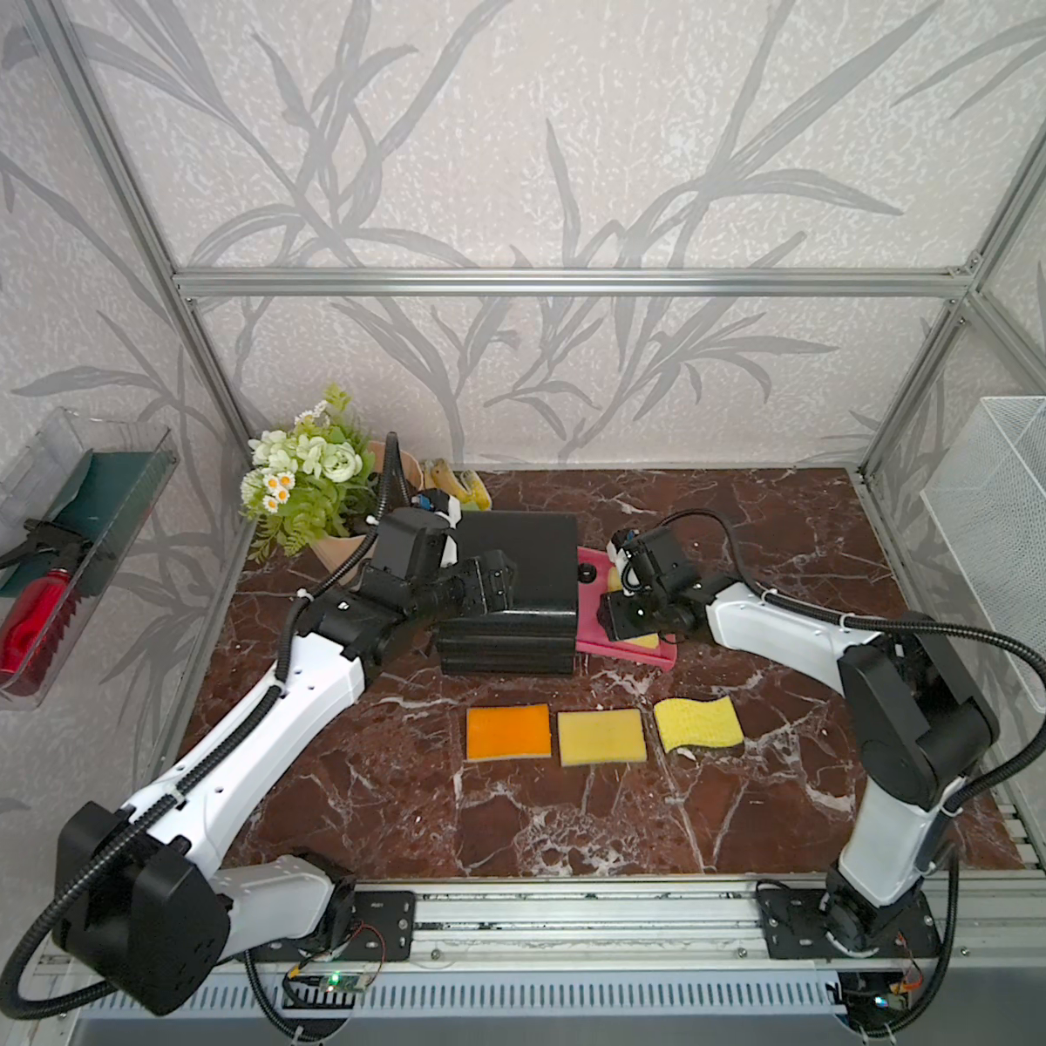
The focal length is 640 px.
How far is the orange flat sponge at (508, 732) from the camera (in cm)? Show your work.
Edges: (467, 734), (549, 730)
Physical span ≈ 11.4 cm
Span in the image = √((549 - 467)² + (734 - 730)²) = 82 px
Depth = focal length · physical span / span in the image = 640 · 11.4 / 82 = 89.0 cm
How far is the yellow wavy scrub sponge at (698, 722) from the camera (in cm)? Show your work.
Edges: (659, 726), (737, 718)
Physical span ≈ 11.0 cm
Span in the image = √((737 - 659)² + (726 - 718)²) = 78 px
Depth = focal length · physical span / span in the image = 640 · 11.0 / 78 = 90.3 cm
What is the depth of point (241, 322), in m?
1.03
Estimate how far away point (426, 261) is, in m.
0.96
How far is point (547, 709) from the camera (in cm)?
91.8
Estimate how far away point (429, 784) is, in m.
0.86
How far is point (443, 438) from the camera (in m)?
1.22
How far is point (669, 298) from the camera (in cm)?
101.1
